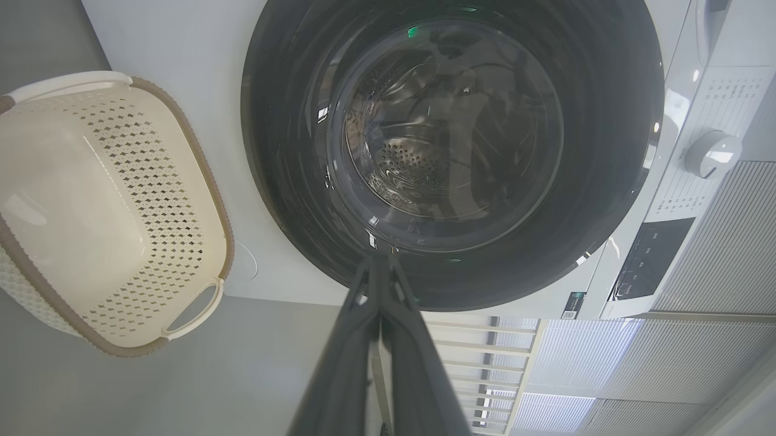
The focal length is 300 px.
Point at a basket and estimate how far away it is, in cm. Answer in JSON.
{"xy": [151, 199], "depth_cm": 42.3}
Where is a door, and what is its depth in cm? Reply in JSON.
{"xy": [291, 152], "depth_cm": 35.4}
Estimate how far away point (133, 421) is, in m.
0.42
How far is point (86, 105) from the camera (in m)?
0.30
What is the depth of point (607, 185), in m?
0.31
